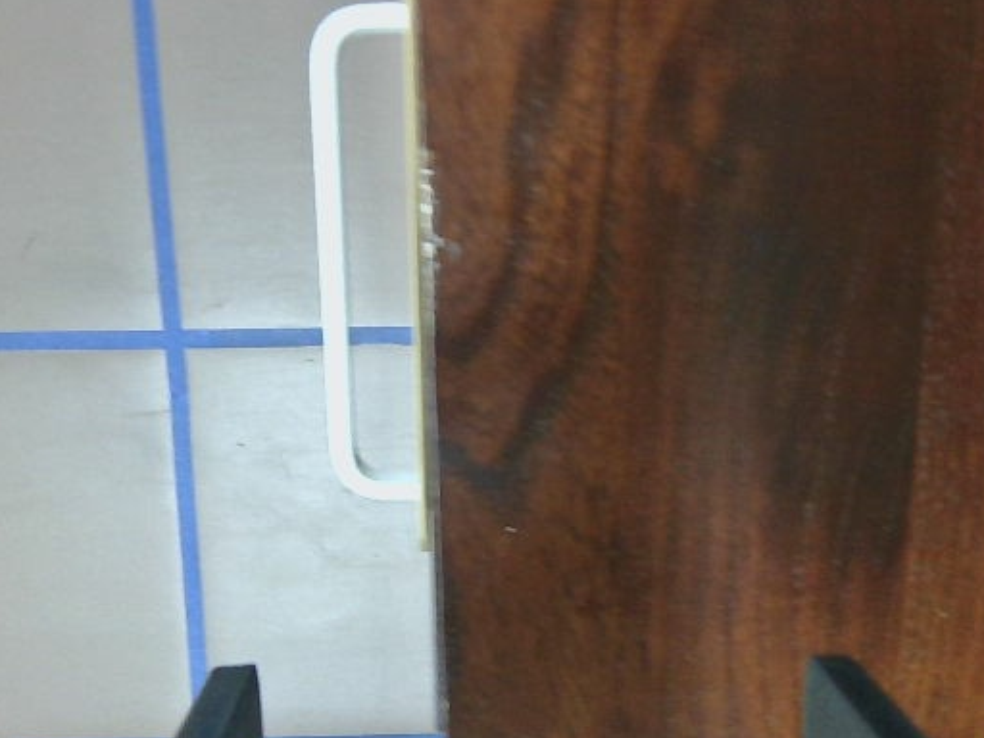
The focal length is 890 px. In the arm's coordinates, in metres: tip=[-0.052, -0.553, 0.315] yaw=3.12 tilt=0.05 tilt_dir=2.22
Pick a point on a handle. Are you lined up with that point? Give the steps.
Handle: at (356, 471)
Going straight down, the gripper lands at: (490, 496)
Offset right in the picture ≈ -0.045 m
Offset up in the picture ≈ -0.004 m
Picture right, in the arm's axes = (cos(yaw), sin(yaw)) = (cos(3.12), sin(3.12)) = (-1.000, 0.022)
Picture up, in the arm's axes = (-sin(yaw), cos(yaw)) = (-0.022, -1.000)
Move = offset right × picture right + offset up × picture up = -0.045 × (-1.000, 0.022) + (-0.004) × (-0.022, -1.000) = (0.045, 0.003) m
New position = tip + move = (-0.052, -0.553) + (0.045, 0.003) = (-0.007, -0.550) m
Length of the move = √(0.045² + 0.003²) = 0.045 m
Lined up (within 0.02 m)? 0.045 ≥ 0.02, so no
